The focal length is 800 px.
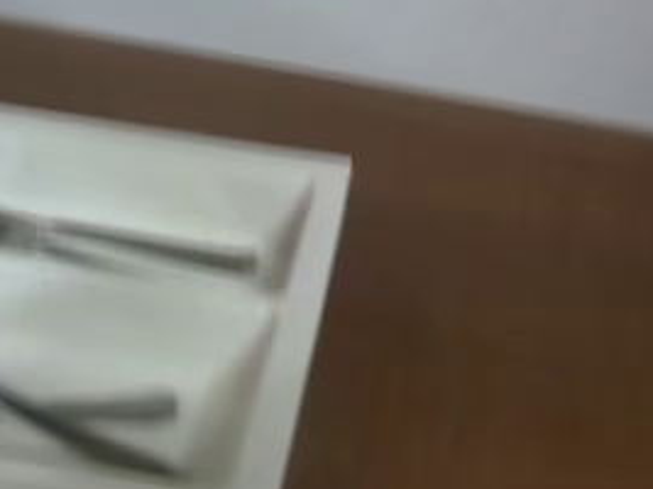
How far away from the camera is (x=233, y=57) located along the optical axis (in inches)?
25.67

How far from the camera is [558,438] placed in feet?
1.27

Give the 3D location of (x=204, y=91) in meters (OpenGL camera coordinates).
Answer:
(-0.096, 0.120, -0.616)

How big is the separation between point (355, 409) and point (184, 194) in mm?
163

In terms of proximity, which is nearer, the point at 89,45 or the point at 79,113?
the point at 79,113

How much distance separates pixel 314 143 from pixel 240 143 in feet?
0.17

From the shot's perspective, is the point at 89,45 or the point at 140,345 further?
the point at 89,45

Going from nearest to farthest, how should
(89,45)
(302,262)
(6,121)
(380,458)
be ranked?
1. (380,458)
2. (302,262)
3. (6,121)
4. (89,45)

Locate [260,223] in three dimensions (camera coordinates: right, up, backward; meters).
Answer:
(-0.039, 0.013, -0.469)

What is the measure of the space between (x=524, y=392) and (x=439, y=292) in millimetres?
78

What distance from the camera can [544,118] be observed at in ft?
2.03

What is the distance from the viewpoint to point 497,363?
0.42 metres

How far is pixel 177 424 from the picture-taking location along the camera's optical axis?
375 millimetres

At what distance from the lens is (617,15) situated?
56.1 centimetres

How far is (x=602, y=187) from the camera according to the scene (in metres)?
0.55

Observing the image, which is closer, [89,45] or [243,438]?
[243,438]

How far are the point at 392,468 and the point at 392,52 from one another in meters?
0.35

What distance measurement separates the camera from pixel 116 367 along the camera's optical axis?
39.2cm

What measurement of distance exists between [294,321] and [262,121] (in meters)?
0.26

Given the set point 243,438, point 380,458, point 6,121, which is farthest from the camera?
point 6,121

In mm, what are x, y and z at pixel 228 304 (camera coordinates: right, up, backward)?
(-46, -27, -376)

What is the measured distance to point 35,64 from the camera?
62.9 centimetres

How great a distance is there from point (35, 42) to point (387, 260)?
379 millimetres
